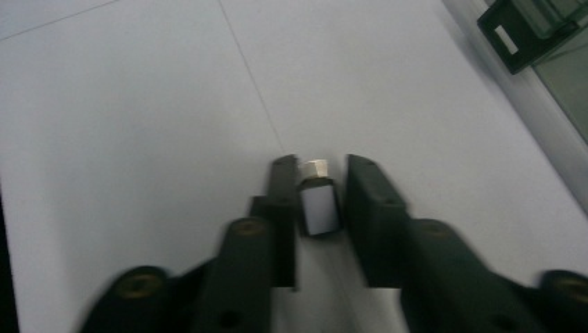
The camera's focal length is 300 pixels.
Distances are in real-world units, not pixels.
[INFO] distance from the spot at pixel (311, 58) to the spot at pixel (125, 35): 8 centimeters
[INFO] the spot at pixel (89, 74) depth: 13 centimeters
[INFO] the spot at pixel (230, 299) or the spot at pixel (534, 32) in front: the spot at pixel (230, 299)
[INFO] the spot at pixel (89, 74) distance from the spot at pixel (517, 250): 18 centimeters
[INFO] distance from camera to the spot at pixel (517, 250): 11 centimeters
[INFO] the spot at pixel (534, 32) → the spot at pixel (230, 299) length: 13 centimeters
